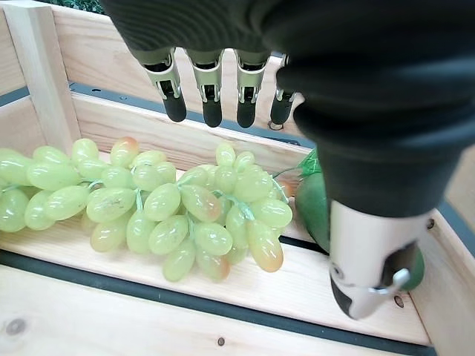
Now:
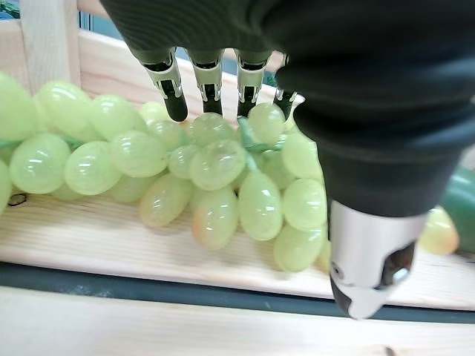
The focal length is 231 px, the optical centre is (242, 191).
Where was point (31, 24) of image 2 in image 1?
[37, 98]
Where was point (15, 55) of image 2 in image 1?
[30, 119]
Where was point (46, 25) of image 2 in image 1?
[46, 98]
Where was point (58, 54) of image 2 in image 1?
[57, 114]
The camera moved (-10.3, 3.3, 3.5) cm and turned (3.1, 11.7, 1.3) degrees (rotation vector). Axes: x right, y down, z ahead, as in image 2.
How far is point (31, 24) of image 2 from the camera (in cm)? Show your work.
Match in image 1: (37, 98)
Lens distortion: small
With the camera's turn undone = (37, 98) rotated by (-3.1, -11.7, -1.3) degrees = (-64, 98)
Shift in x = -64 - 31 = -95 px
Pixels from centre = -64 - 242 = -306 px
Depth = (focal length * move right - pixels from centre * move ahead) / shift = (231 * (-10.3) - (-306) * 3.5) / (-95) = (-2379.3 - (-1071)) / (-95) = -1308.3 / (-95) = 13.8 cm
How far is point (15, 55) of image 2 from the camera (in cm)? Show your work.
Match in image 1: (30, 119)
Lens distortion: small
With the camera's turn undone = (30, 119) rotated by (-3.1, -11.7, -1.3) degrees = (-75, 122)
Shift in x = -75 - 15 = -90 px
Pixels from centre = -75 - 242 = -317 px
Depth = (focal length * move right - pixels from centre * move ahead) / shift = (231 * (-10.3) - (-317) * 3.5) / (-90) = (-2379.3 - (-1109.5)) / (-90) = -1269.8 / (-90) = 14.1 cm
